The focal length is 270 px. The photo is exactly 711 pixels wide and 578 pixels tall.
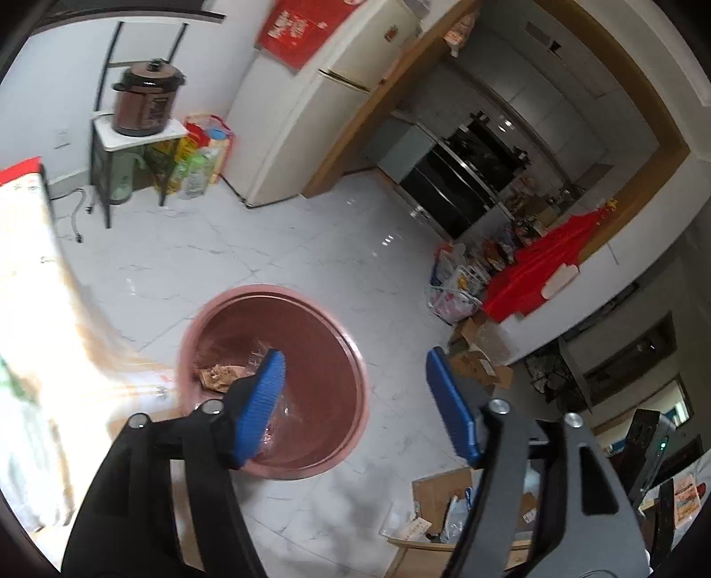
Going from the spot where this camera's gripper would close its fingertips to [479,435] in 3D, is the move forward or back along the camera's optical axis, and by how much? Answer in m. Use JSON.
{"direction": "back", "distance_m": 0.060}

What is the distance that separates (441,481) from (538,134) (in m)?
3.280

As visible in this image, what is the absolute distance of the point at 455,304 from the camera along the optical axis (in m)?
1.869

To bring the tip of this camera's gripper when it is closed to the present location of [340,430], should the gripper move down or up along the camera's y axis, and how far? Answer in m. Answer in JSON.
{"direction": "down", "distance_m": 0.169}

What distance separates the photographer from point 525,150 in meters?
2.437

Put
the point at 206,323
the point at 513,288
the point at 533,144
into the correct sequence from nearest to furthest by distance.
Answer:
the point at 206,323, the point at 513,288, the point at 533,144

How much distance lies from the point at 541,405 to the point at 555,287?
5.863 ft

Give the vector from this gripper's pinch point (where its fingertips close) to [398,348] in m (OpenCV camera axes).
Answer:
(0.241, 0.328, 1.395)

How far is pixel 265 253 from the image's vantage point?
1345 millimetres

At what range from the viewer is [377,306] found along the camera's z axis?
162.0 centimetres

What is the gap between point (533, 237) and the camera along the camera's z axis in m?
1.891

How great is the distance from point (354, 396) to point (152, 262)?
105.1 cm

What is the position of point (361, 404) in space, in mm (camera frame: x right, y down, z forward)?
(7, 166, 355)

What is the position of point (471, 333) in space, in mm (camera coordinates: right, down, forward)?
(737, 312, 1621)

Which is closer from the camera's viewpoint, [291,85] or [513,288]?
[291,85]

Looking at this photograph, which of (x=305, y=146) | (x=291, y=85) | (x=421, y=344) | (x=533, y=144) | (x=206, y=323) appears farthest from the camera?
(x=533, y=144)

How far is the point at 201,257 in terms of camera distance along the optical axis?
1095 millimetres

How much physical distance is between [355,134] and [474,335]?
58.01 inches

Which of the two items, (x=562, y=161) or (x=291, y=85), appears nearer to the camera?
(x=291, y=85)

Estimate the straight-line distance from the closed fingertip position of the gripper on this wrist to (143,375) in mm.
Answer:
240

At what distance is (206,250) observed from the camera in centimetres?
112.7

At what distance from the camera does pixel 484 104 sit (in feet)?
7.893

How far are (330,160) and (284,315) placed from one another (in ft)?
4.889

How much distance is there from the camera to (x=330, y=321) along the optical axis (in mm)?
404

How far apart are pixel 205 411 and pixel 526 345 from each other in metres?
1.976

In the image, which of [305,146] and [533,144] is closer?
[305,146]

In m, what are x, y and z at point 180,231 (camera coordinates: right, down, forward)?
(-0.828, -0.249, 1.085)
